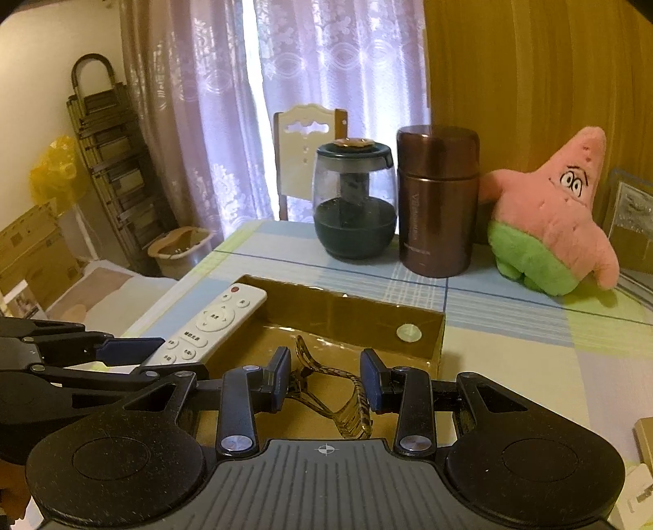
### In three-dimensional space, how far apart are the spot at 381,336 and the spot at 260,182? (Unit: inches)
53.9 inches.

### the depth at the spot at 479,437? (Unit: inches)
2.2 inches.

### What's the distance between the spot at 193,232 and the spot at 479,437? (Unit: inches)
79.0 inches.

